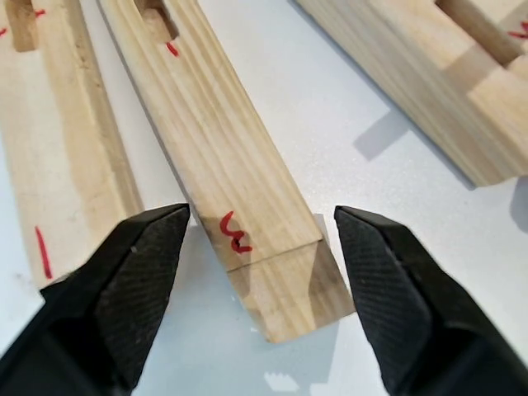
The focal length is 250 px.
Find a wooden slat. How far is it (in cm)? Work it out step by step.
Location: (241, 187)
Opposite edges: (181, 180), (267, 134)
Span in the image = √((267 - 181)² + (180 - 134)²) = 98 px
True span ≈ 3.8 cm
Distance from the camera = focal length · true span / span in the image = 250 · 3.8 / 98 = 9.7 cm
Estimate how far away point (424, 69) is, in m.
0.091
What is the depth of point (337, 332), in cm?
10.0
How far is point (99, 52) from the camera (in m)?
0.122
